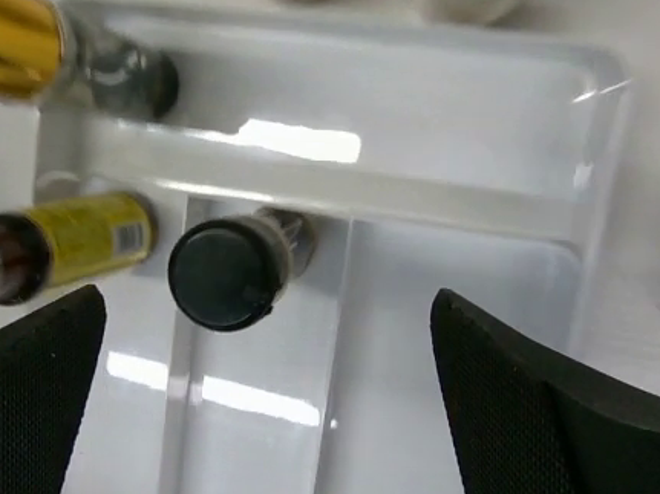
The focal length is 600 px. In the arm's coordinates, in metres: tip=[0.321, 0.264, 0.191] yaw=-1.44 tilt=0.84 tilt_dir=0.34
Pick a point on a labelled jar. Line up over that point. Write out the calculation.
Labelled jar: at (233, 266)
Where the gripper would land: (355, 242)
Gap right in the image: about -0.029 m
Gap up in the image: about 0.000 m
Image right, in the arm's axes = (cos(yaw), sin(yaw)) = (cos(-1.44), sin(-1.44)) = (0.130, -0.991)
Image up, in the arm's axes = (-sin(yaw), cos(yaw)) = (0.991, 0.130)
Move = gap right * image right + gap up * image up = -0.029 * (0.130, -0.991) + 0.000 * (0.991, 0.130) = (-0.004, 0.029) m
Goal = tip + move = (0.321, 0.264) + (-0.004, 0.029) = (0.317, 0.293) m
Length of the move = sqrt((-0.004)^2 + 0.029^2) = 0.029 m
Already lined up (within 0.02 m)? 0.029 >= 0.02, so no
